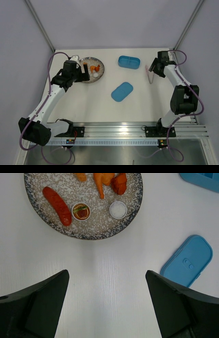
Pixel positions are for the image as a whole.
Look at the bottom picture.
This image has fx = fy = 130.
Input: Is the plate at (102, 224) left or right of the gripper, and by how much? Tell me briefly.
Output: Just about 17 mm to the left.
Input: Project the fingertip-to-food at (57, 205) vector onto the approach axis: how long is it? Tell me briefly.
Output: Around 188 mm to go.
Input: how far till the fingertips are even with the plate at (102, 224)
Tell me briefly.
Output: 194 mm from the fingertips.
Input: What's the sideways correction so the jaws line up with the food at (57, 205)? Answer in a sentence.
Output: It's 114 mm to the left.
